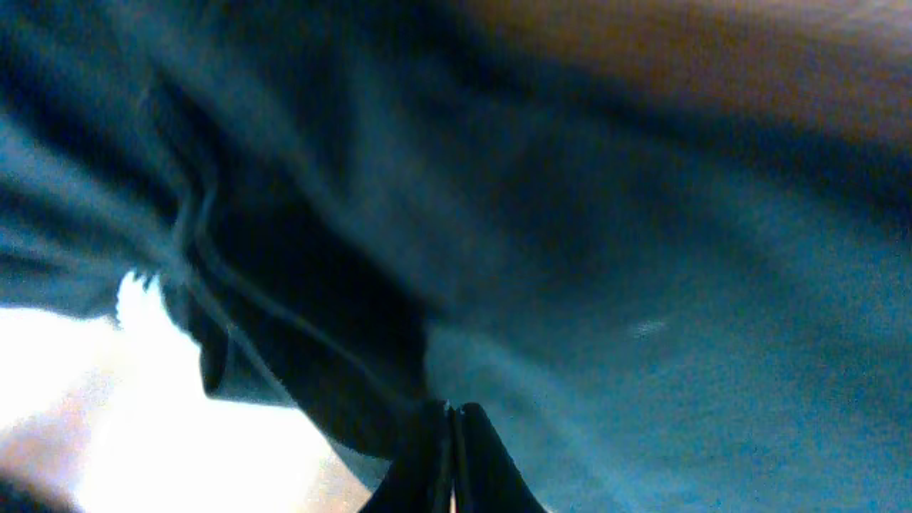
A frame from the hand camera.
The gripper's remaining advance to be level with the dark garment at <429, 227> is 0.039 metres.
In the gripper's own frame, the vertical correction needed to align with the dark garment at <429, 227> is 0.028 metres up.
